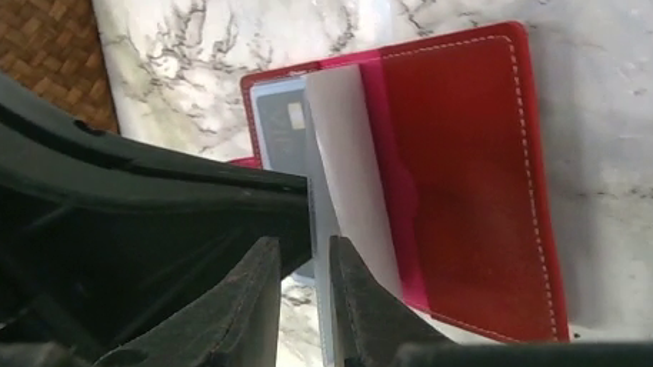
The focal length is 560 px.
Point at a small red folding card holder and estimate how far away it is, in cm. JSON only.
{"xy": [452, 99], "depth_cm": 18.2}
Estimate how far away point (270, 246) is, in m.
0.14
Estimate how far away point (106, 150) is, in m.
0.15
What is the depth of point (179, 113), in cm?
33.8
